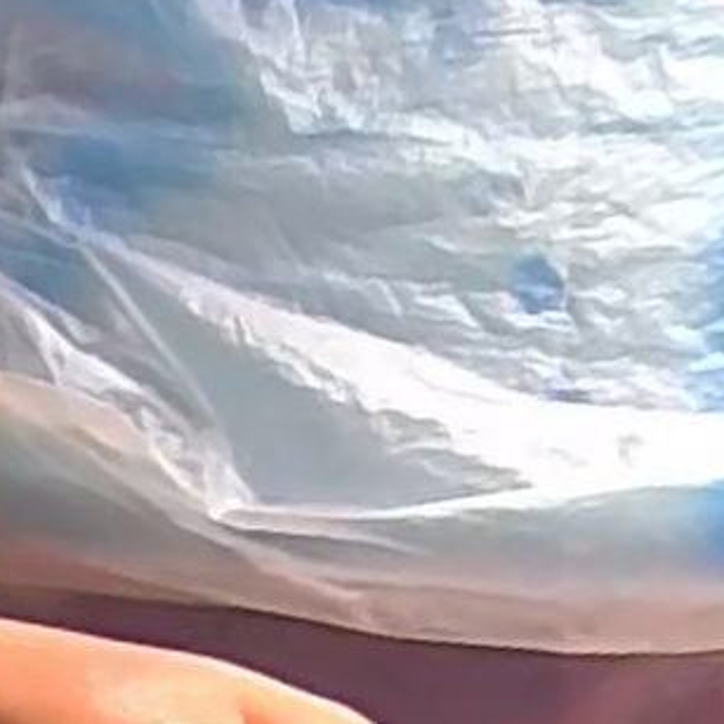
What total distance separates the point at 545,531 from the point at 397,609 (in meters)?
0.051

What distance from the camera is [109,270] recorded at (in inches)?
20.68

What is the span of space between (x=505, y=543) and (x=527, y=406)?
4.3 cm

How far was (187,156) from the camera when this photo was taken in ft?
1.796

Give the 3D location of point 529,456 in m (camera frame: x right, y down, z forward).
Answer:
(0.047, 0.026, 0.464)

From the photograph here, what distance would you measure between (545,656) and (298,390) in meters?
0.104

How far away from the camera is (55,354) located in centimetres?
51.2

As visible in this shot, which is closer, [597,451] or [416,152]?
[597,451]

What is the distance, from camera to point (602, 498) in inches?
17.83

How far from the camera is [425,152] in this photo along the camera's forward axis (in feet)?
1.741

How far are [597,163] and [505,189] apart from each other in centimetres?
3.0

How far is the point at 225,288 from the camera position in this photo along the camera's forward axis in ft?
1.702

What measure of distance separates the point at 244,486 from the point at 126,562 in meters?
0.050

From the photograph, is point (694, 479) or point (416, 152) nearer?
point (694, 479)

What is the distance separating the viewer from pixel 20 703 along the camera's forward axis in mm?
354

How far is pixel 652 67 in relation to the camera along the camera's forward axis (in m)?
0.533

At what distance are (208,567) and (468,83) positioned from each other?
17.6 centimetres

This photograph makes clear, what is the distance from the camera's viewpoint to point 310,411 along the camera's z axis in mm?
482

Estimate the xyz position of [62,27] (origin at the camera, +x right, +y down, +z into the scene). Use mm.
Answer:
(-105, -118, 591)

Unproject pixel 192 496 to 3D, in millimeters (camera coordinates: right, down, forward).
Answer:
(-47, 37, 472)
